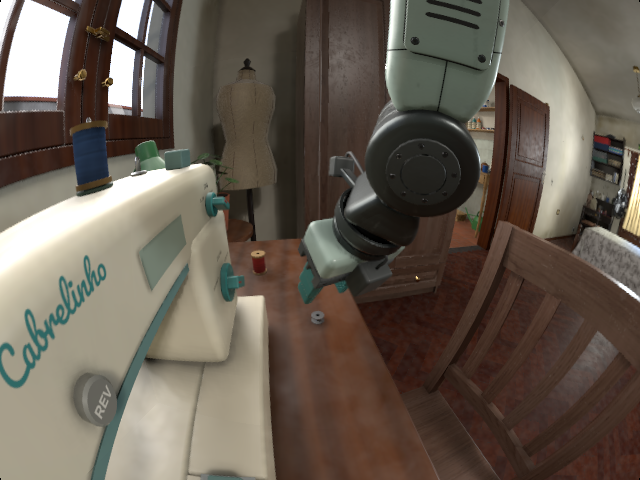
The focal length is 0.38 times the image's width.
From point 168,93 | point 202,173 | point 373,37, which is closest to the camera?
point 202,173

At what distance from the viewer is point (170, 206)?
130mm

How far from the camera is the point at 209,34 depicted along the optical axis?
1.06 m

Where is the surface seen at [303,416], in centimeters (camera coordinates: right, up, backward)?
(-1.8, -19.6, -21.6)

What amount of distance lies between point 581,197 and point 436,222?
4.47 meters

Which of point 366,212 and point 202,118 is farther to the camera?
point 202,118

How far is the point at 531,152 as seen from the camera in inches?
73.92

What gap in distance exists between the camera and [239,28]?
120.4 centimetres

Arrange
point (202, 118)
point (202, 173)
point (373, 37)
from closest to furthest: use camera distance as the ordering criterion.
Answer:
point (202, 173) → point (373, 37) → point (202, 118)

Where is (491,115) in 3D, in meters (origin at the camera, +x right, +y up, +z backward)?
(2.543, 1.846, -2.588)

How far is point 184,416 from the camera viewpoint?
5.89 inches

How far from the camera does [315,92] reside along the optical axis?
100.9cm

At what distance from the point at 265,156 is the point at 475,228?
312.2 centimetres

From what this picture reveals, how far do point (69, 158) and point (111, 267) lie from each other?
1.711 feet

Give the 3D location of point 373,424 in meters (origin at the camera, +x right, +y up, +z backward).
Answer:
(0.058, -0.202, -0.204)

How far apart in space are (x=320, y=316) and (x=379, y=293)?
49.75 inches

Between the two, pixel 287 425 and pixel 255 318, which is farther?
pixel 255 318

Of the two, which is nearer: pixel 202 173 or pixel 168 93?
pixel 202 173

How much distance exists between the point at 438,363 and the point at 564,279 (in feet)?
1.19

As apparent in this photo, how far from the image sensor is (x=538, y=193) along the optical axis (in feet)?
6.87

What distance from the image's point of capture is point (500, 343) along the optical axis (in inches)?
43.86

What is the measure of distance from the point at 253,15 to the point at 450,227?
2.10 meters

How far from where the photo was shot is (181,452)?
0.12 meters
